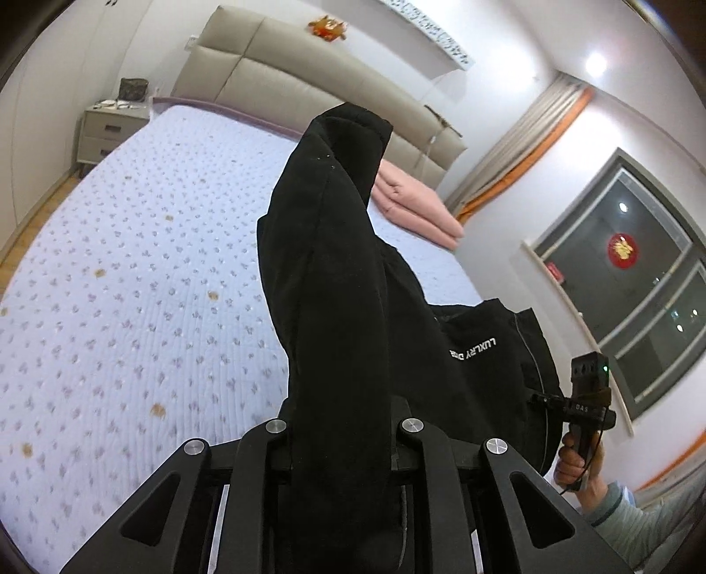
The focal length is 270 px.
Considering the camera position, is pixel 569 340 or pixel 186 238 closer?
pixel 186 238

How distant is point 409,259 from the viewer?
0.96 meters

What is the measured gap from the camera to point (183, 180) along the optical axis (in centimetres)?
51.9

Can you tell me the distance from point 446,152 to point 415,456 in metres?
1.79

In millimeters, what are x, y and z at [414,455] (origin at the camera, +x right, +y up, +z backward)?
(20, -46, -71)

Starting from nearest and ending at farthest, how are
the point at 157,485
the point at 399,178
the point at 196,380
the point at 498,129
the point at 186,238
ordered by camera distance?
the point at 157,485, the point at 196,380, the point at 186,238, the point at 399,178, the point at 498,129

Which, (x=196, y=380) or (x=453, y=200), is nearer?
(x=196, y=380)

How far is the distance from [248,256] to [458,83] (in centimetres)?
174.1

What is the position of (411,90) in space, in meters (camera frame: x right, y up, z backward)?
(0.384, 1.282, -1.258)

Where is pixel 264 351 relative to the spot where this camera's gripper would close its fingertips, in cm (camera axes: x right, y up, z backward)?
(-12.6, -4.1, -25.8)

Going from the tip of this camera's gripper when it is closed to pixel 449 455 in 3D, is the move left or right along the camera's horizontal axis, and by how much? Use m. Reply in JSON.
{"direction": "right", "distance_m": 0.028}

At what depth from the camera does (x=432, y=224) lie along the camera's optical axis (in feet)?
4.04

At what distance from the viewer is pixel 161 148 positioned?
1.775 feet

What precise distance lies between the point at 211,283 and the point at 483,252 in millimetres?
1799

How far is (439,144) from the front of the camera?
1400 mm

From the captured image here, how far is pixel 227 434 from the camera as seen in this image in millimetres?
277

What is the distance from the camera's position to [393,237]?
39.82 inches

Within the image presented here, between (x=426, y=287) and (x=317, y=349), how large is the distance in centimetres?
85.4

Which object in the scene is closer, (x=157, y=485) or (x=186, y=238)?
(x=157, y=485)

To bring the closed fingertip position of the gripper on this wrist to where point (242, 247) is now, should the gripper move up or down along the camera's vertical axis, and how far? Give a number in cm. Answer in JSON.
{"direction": "up", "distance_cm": 14.1}

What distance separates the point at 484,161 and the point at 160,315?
2077 millimetres

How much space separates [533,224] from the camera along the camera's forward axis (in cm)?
142.6

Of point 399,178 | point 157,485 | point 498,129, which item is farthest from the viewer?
point 498,129

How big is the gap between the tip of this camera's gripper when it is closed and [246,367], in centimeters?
27.2

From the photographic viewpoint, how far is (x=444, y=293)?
37.86 inches

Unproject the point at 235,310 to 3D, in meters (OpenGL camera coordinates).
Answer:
(-0.178, -0.015, -0.404)

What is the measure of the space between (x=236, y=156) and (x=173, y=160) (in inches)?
9.38
